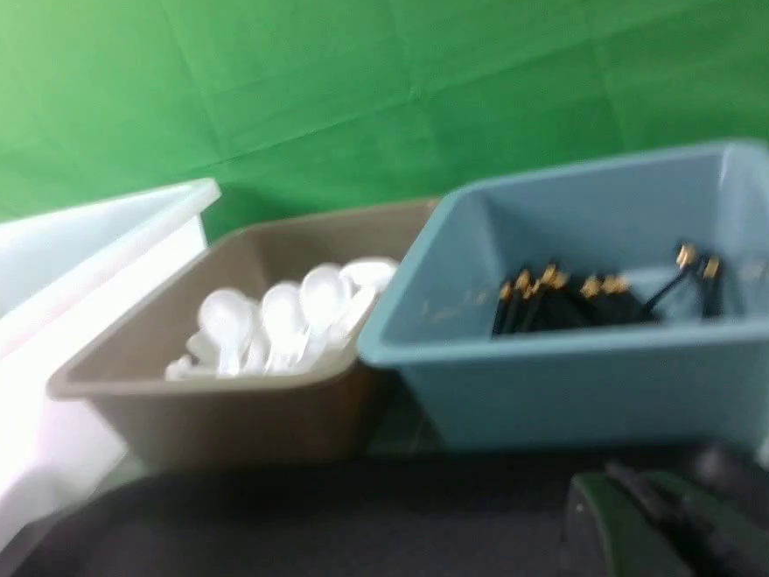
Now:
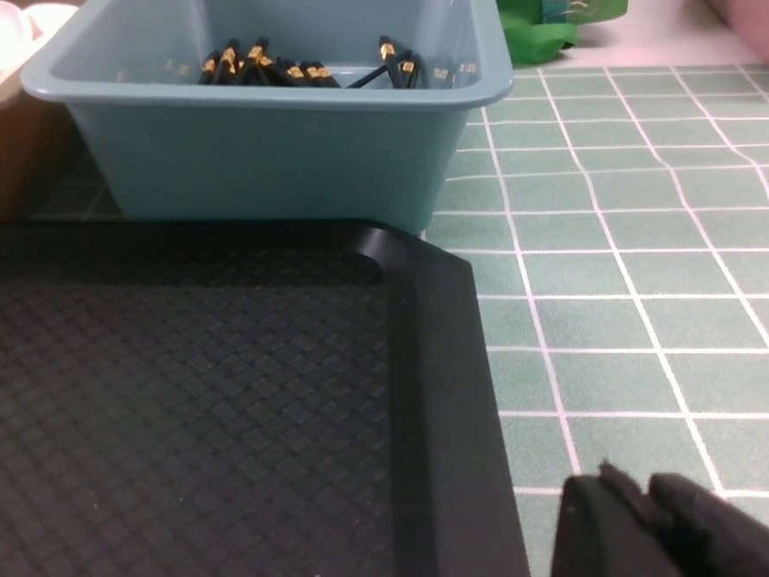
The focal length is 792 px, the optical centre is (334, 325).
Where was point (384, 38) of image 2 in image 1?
[681, 240]
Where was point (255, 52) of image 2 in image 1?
[549, 272]
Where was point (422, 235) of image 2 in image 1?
[765, 449]
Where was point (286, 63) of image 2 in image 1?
[580, 278]
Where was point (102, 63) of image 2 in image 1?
[421, 313]
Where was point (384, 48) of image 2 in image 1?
[683, 252]
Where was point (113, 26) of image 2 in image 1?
[426, 278]
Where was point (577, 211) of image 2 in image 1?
out of view
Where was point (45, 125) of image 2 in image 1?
[375, 371]
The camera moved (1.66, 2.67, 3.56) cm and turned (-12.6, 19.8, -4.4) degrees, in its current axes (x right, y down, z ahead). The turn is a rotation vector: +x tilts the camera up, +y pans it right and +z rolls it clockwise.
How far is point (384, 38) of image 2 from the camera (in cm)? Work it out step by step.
Match in image 1: (681, 240)
Lens distortion: small
Corrected for the turn = (681, 240) rotated by (12.6, -19.8, 4.4) degrees = (406, 87)
Disparity in y = 87 - 38 = 49 px
Pixels from centre = 87 - 325 = -238 px
Depth = (focal length * move down - pixels from centre * move ahead) / disparity = (792 * 2.67 - (-238) * 3.56) / 49 = (2114.64 - (-847.28)) / 49 = 2961.92 / 49 = 60.4 cm
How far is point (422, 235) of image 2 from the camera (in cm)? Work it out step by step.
Match in image 1: (765, 449)
Lens distortion: small
Corrected for the turn = (765, 449) rotated by (12.6, -19.8, 4.4) degrees = (450, 287)
Disparity in y = 287 - 235 = 52 px
Pixels from centre = 287 - 325 = -38 px
Depth = (focal length * move down - pixels from centre * move ahead) / disparity = (792 * 2.67 - (-38) * 3.56) / 52 = (2114.64 - (-135.28)) / 52 = 2249.92 / 52 = 43.3 cm
